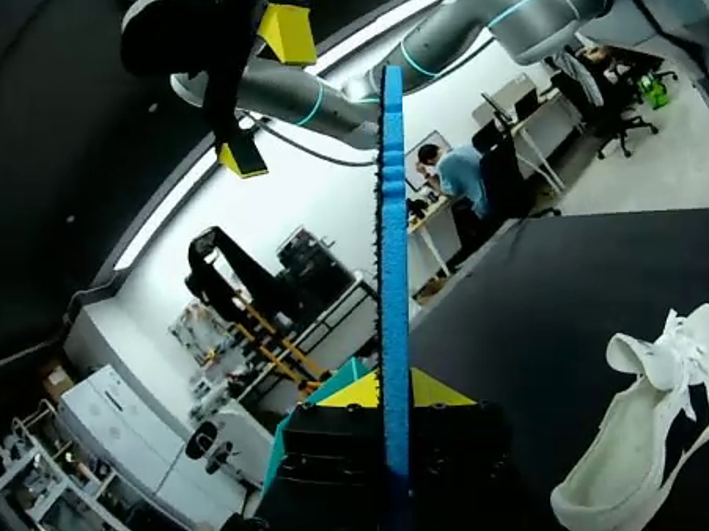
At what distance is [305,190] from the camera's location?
125.68 inches

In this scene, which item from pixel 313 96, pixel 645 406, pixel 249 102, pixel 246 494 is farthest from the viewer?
pixel 246 494

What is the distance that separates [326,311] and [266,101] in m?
2.542

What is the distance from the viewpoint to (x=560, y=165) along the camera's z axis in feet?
10.390

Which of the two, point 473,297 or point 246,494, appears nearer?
point 473,297

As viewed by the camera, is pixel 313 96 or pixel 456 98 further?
pixel 456 98

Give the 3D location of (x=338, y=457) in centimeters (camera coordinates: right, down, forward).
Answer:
(-0.5, 4.8, 7.3)

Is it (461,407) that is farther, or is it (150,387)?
(150,387)

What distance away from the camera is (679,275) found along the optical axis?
0.312m

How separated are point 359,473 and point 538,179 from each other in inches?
155.40

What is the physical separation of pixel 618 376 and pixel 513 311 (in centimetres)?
34.5

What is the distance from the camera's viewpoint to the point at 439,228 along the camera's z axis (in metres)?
3.187

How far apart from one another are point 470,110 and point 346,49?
1.475 meters

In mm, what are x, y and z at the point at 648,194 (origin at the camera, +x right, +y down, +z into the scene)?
(1864, -435, 1468)

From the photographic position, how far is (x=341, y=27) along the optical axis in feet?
8.961

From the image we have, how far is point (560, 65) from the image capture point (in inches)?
74.07

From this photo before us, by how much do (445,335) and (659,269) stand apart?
55.3 centimetres

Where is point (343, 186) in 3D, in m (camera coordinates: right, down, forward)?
(-0.117, -0.775, 3.200)

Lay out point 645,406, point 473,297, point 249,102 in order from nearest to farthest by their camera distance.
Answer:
1. point 645,406
2. point 249,102
3. point 473,297

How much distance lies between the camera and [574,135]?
340.3 cm

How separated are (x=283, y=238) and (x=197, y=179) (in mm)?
1066

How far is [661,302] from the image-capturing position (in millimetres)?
322

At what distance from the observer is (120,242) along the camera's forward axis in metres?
2.758
